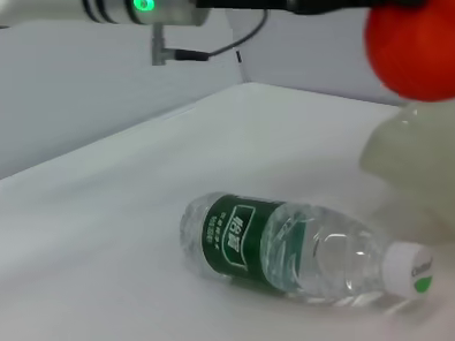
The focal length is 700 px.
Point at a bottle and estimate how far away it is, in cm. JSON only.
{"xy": [308, 251], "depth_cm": 44.8}
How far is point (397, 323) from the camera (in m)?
0.422
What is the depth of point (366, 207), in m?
0.576
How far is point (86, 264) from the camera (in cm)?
62.4
